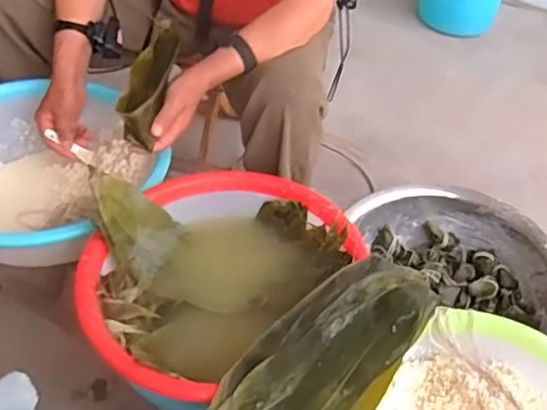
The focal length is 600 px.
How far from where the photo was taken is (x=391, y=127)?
153.5cm

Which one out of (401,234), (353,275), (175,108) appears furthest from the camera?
(401,234)

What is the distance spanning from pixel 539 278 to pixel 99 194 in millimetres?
767

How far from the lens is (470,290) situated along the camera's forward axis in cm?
107.1

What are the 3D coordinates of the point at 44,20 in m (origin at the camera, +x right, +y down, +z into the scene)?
(-0.369, -0.304, 1.081)

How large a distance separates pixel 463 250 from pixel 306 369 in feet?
1.981

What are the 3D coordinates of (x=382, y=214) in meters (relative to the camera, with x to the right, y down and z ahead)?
(0.220, 0.020, 1.175)

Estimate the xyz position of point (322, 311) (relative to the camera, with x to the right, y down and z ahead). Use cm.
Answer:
(6.3, 13.2, 73.6)

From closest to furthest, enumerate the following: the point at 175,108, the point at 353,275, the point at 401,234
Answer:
the point at 353,275 < the point at 175,108 < the point at 401,234

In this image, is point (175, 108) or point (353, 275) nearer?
point (353, 275)

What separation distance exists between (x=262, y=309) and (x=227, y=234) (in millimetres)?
146

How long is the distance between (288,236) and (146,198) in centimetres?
20.6

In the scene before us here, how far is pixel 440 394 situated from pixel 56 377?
0.697 metres

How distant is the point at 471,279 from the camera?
1093 millimetres

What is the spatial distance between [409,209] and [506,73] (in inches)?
27.97

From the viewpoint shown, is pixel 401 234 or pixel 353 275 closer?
pixel 353 275

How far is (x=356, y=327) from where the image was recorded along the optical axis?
0.717 m

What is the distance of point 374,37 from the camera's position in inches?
69.59

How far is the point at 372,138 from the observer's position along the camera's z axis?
1.508 m

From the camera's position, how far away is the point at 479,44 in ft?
5.839

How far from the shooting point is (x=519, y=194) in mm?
1344

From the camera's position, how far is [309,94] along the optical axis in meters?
0.877
